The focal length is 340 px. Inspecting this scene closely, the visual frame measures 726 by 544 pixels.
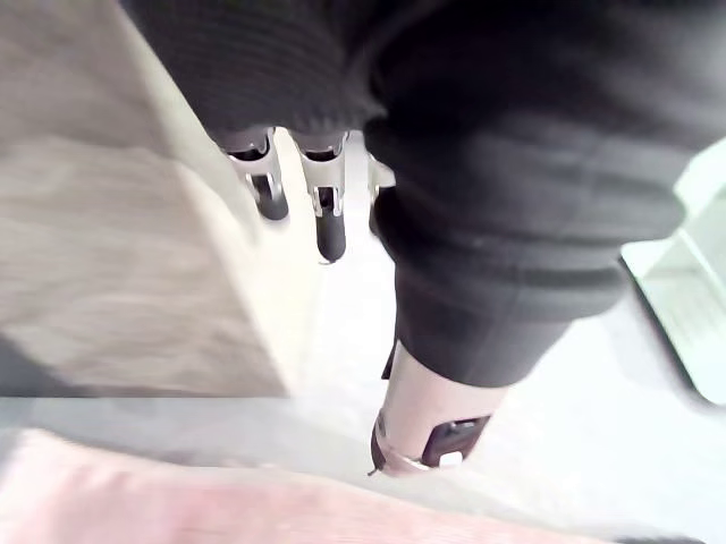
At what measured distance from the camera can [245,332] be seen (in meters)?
0.20

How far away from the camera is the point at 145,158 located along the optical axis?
4.22 inches

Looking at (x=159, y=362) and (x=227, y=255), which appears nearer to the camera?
(x=227, y=255)

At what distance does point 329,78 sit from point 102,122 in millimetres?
84

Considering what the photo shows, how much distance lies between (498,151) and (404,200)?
0.78 inches

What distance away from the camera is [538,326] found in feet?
0.21

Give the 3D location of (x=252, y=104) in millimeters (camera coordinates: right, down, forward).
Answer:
(-29, -43, 82)

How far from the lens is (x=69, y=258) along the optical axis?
5.62 inches

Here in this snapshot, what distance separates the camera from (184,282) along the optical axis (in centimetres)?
15.6

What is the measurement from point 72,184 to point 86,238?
27mm

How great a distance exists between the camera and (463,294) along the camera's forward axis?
61 mm

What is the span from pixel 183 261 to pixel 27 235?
0.06 m

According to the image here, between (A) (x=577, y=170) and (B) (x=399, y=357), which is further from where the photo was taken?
(B) (x=399, y=357)

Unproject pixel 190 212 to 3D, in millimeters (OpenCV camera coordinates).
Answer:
(-66, -26, 124)

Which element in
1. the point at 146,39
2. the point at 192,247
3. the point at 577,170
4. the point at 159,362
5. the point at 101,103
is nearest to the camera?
the point at 577,170

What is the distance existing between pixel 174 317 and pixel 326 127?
0.474 ft

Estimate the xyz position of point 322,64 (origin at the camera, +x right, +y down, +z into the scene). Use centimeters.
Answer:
(-0.9, -4.0, 6.2)

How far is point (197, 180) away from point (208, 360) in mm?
141

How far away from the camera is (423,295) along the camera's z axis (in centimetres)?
6.7

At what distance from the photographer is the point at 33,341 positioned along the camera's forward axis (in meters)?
0.19

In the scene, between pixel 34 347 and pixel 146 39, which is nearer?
pixel 146 39

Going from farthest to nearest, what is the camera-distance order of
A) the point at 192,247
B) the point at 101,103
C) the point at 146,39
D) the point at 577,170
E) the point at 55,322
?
the point at 55,322, the point at 192,247, the point at 101,103, the point at 146,39, the point at 577,170

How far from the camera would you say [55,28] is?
0.09m
